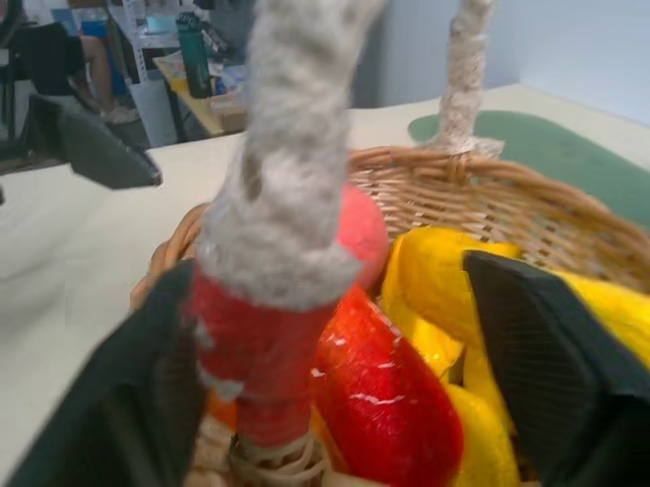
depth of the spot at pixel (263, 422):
7 cm
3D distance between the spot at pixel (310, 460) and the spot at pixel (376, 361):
5 cm
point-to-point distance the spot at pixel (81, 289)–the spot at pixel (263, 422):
27 cm
